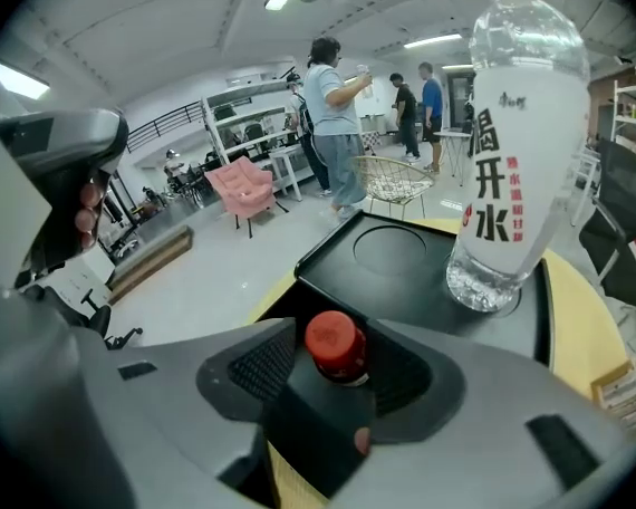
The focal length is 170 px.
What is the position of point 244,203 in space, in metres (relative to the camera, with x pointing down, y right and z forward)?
(-0.583, -0.861, 1.835)

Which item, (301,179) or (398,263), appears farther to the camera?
(301,179)

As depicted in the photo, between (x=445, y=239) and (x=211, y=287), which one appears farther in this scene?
(x=211, y=287)

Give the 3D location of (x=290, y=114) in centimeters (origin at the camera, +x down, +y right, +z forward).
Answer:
(-170.0, -35.2, 165.3)

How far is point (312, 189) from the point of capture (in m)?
2.768

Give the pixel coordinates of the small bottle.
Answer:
(335, 343)

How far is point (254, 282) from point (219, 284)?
45.1cm

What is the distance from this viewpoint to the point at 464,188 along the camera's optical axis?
5.467 feet

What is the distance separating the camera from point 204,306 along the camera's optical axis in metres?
1.416

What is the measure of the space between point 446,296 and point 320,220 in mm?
1883

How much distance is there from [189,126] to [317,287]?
34.063 feet

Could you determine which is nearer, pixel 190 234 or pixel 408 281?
pixel 408 281

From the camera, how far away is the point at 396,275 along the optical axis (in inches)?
6.40

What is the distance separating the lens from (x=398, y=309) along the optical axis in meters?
0.139

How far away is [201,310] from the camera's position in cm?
138.8

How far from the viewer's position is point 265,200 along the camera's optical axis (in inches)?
78.59

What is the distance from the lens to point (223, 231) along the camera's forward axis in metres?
2.417

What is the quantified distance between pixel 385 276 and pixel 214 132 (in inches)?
111.56
